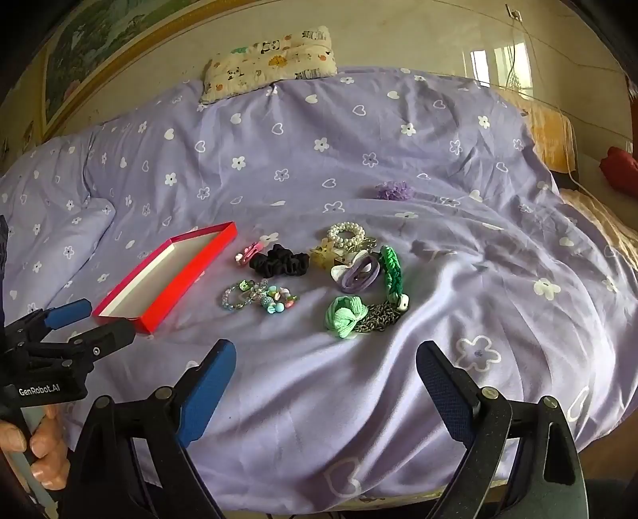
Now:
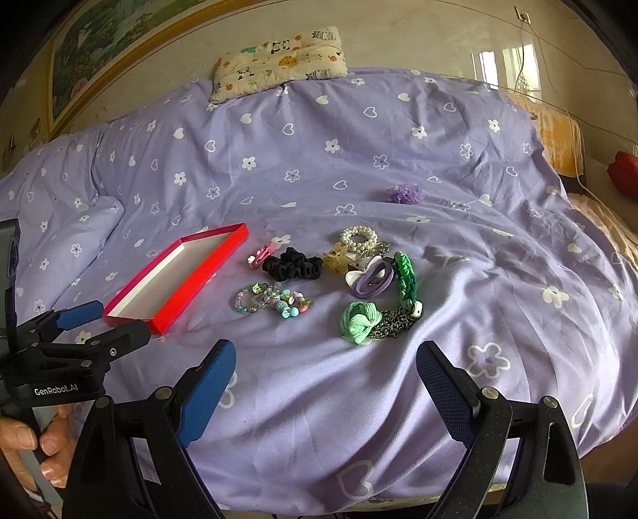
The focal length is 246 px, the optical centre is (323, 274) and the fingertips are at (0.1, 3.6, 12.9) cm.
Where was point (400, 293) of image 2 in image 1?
[386, 287]
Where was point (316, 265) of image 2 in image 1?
[302, 261]
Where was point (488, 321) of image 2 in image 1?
[477, 314]
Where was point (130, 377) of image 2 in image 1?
[119, 376]
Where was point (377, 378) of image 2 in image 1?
[362, 373]
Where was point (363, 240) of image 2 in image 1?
[350, 236]
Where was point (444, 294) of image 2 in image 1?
[432, 287]
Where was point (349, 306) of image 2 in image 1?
[335, 301]
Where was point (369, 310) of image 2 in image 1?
[354, 304]
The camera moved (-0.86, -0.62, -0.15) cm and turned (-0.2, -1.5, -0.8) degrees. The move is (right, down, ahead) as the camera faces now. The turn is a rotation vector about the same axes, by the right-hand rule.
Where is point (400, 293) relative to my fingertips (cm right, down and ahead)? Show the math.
Match in image 1: (386, 287)
Lens distortion: small
Without the rotation = (386, 287) rotated by (0.2, 1.5, 0.8) degrees = (393, 287)
Parallax in x = 393 − 400 = -7 px, too small to triangulate
Depth ≈ 24.7 cm
Right of the camera ≈ 8.0 cm
Down from the camera ≈ 2.0 cm
Offset = (right, down, depth) − fingertips = (8.0, 2.0, 24.7) − (0.1, 3.6, 12.9) = (7.9, -1.6, 11.8) cm
Would the fingertips close on that exact spot? no
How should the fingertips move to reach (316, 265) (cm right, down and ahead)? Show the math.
Match in image 1: (302, 261)
Lens distortion: small
Without the rotation = (302, 261) rotated by (0.2, 1.5, 0.8) degrees = (309, 260)
Parallax in x = 309 − 316 = -7 px, too small to triangulate
Depth ≈ 31.4 cm
Right of the camera = (x − centre x) × depth ÷ focal length = (316 − 323) × 31.4 ÷ 246 = -0.9 cm
Down from the camera = (y − centre y) × depth ÷ focal length = (265 − 274) × 31.4 ÷ 246 = -1.1 cm
Offset = (right, down, depth) − fingertips = (-0.9, -1.1, 31.4) − (0.1, 3.6, 12.9) = (-1.0, -4.7, 18.5) cm
Would the fingertips close on that exact spot? no
